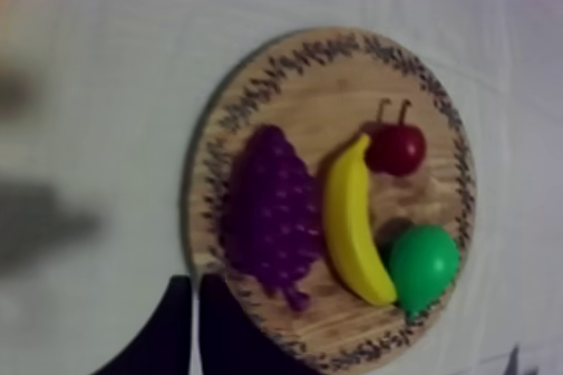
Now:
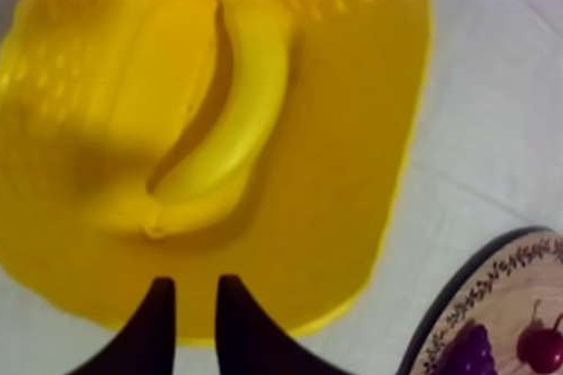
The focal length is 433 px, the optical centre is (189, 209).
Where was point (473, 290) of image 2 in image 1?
[248, 90]
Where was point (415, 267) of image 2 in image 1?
[163, 75]
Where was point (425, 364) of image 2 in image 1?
[209, 180]
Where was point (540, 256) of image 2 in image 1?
[345, 53]
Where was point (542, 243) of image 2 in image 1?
[342, 39]
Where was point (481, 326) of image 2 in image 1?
[272, 126]
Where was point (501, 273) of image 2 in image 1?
[287, 72]
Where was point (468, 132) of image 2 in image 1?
out of view
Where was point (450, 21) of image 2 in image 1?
out of view
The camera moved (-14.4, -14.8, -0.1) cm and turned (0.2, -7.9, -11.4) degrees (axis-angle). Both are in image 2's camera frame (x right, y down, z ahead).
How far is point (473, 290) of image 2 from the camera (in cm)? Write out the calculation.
Same point in image 1: (248, 90)
Lens distortion: too large to triangulate
Estimated depth ≈ 31.7 cm
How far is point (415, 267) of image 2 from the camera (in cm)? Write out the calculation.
Same point in image 1: (163, 75)
Lens distortion: too large to triangulate
Estimated depth ≈ 32.3 cm
